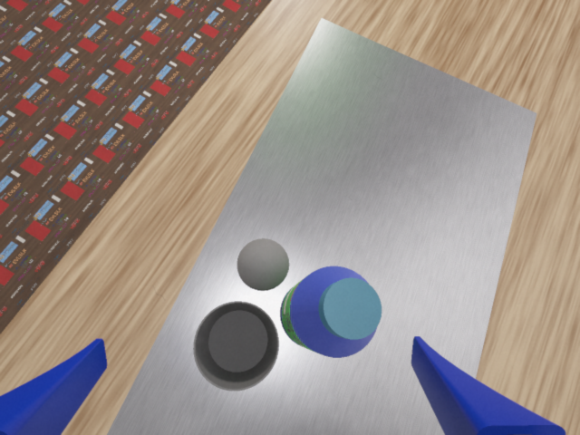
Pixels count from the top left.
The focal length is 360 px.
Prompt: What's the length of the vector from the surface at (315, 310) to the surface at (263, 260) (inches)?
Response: approximately 3 inches

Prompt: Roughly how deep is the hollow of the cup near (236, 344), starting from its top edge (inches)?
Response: approximately 2 inches

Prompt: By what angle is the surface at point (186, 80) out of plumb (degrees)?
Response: approximately 90°

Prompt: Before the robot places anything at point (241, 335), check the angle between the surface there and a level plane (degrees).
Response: approximately 0°

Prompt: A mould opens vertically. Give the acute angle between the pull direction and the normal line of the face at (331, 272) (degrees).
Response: approximately 59°

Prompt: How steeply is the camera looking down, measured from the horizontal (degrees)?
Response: approximately 72°

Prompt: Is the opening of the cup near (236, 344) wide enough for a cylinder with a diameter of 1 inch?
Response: yes

